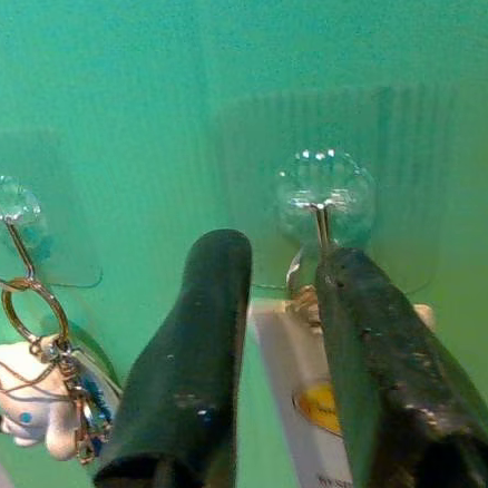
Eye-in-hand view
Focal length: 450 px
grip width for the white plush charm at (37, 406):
1.0 inches.
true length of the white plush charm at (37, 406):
1.7 inches.
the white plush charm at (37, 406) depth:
6.4 inches.
